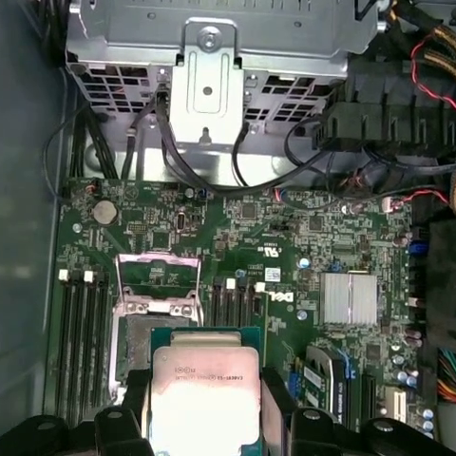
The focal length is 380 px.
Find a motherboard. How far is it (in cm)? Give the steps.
Position in the image: (154, 254)
Edges: (51, 301), (410, 310)
Size in the image = √((410 - 51)² + (310 - 301)²) = 359 px
True size ≈ 30.4 cm
Depth = focal length × true size / size in the image = 380 × 30.4 / 359 = 32.2 cm
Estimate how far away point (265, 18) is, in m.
0.25
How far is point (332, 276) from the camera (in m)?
0.31
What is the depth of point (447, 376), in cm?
28.7
